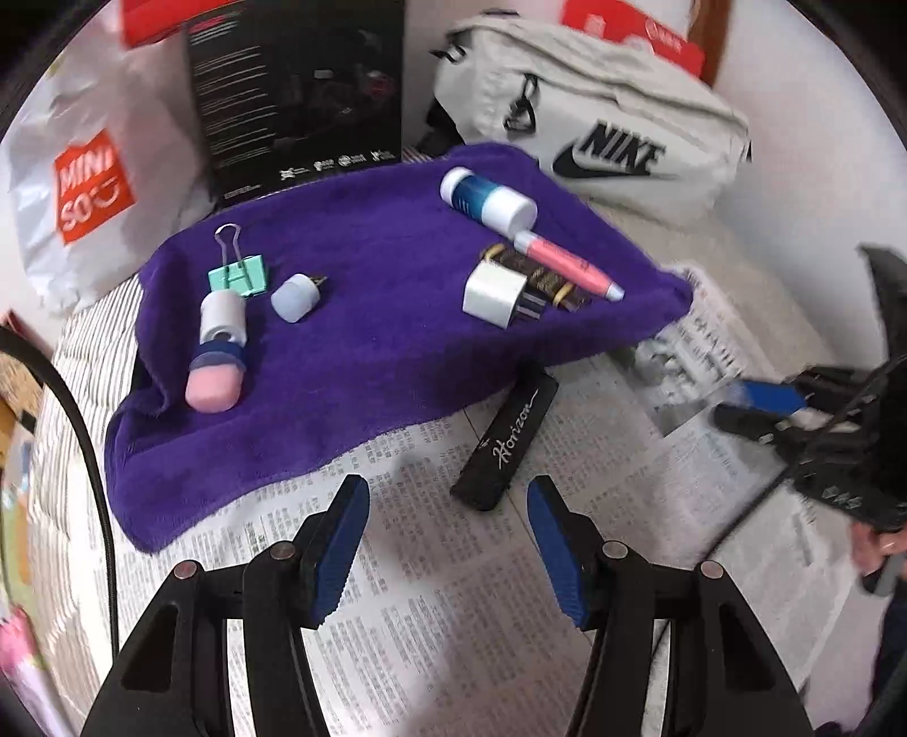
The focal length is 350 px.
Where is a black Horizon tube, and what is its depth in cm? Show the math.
Position in the image: (509, 440)
Edges: (488, 428), (527, 450)
Size in the image = √((527 − 488)² + (450 − 428)²) = 45 px
Actual size ≈ 2.1 cm
Depth = focal length × actual size / size in the image = 350 × 2.1 / 45 = 16.3 cm
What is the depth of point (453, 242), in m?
0.24
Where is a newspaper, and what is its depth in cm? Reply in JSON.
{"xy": [397, 567], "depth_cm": 13.5}
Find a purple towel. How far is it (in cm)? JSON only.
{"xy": [369, 352], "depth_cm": 18.6}
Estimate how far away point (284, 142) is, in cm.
25.3
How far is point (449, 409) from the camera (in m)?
0.17
